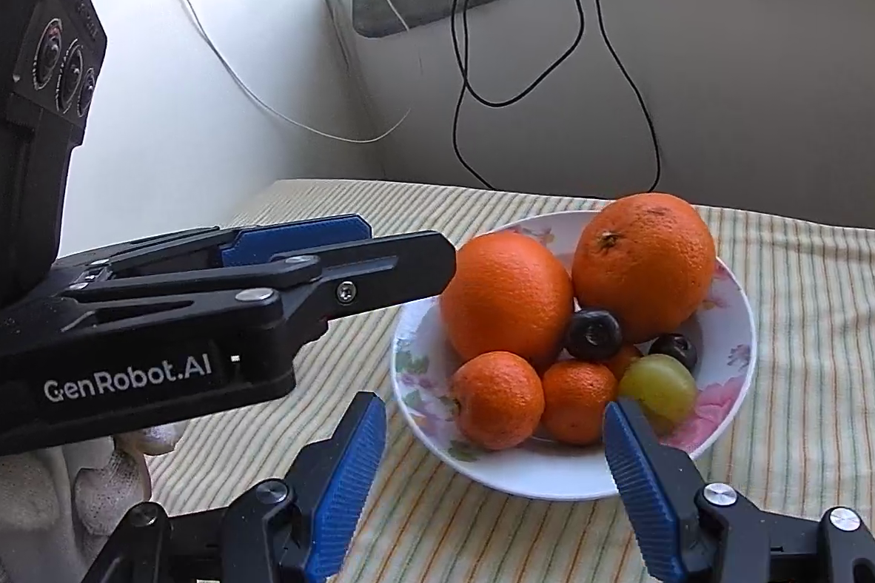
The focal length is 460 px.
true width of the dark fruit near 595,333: 2.3 cm
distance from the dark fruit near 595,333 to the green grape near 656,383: 3.3 cm
